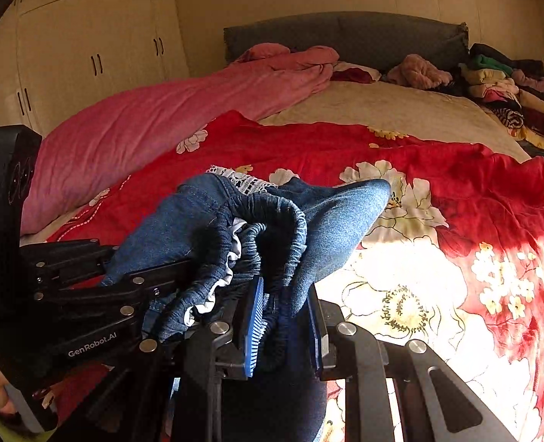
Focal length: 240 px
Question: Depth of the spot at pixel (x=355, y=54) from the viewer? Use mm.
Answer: around 1339 millimetres

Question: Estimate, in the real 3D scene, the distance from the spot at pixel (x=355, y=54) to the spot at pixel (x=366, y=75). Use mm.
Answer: around 295 millimetres

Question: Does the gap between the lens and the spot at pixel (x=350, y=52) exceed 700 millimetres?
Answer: yes

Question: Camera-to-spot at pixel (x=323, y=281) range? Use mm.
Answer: around 181 millimetres

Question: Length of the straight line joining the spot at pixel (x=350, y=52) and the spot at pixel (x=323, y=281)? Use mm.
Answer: around 1830 millimetres

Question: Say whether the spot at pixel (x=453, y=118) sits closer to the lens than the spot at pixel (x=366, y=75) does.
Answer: yes

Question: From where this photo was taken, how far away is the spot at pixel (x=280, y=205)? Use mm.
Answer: around 127 millimetres

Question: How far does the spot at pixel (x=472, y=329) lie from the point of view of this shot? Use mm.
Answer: around 120 millimetres

